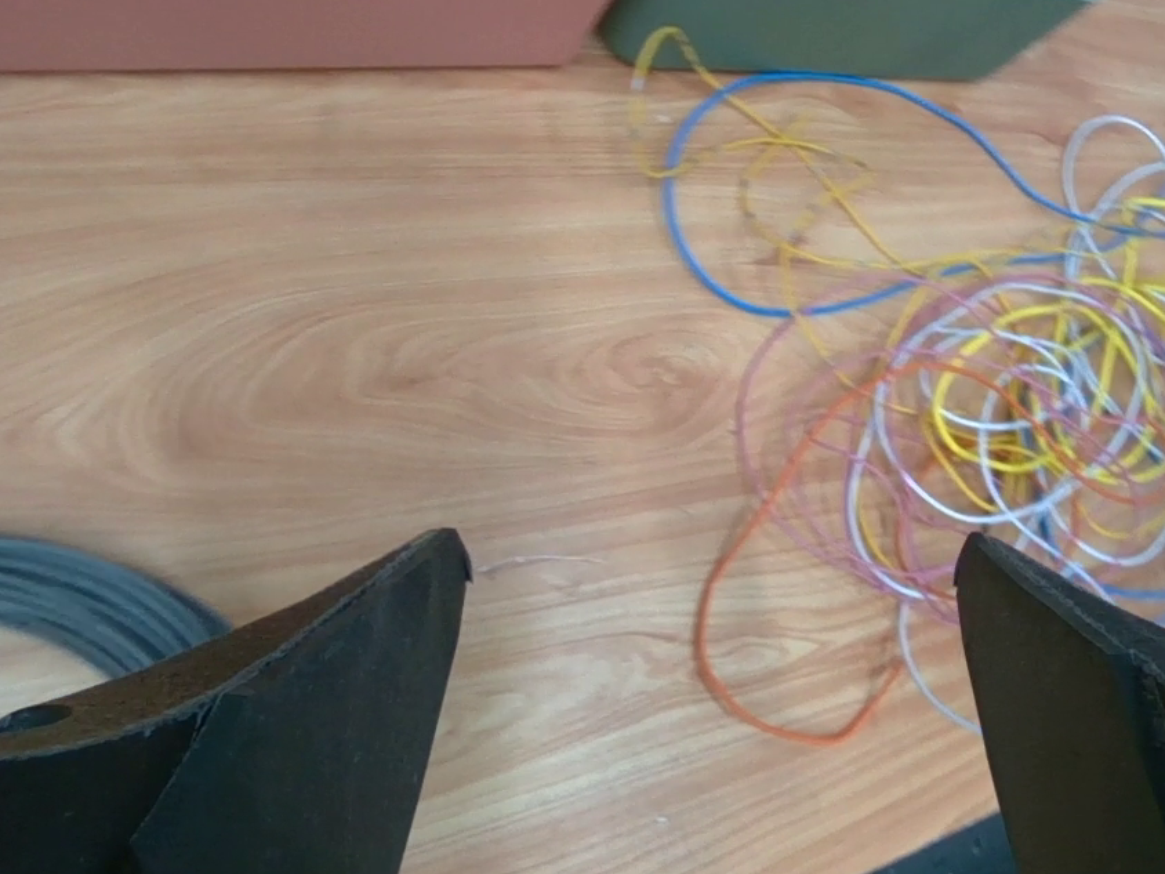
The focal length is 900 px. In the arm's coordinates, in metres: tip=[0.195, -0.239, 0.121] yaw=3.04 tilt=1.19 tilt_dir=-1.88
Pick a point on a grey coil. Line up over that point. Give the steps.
Grey coil: at (4, 586)
Going straight down, the gripper lands at: (522, 611)
Gap right in the picture ≈ -0.113 m
Gap up in the picture ≈ -0.002 m
Picture right, in the arm's axes = (cos(yaw), sin(yaw)) = (cos(3.04), sin(3.04)) = (-0.995, 0.101)
Picture up, in the arm's axes = (-sin(yaw), cos(yaw)) = (-0.101, -0.995)
Move = gap right · picture right + gap up · picture up = -0.113 · (-0.995, 0.101) + (-0.002) · (-0.101, -0.995) = (0.113, -0.009) m
New position = tip + move = (0.195, -0.239) + (0.113, -0.009) = (0.308, -0.248) m
Distance to move = √(0.113² + (-0.009)²) = 0.113 m
Lined up already (within 0.02 m)? 0.113 ≥ 0.02, so no
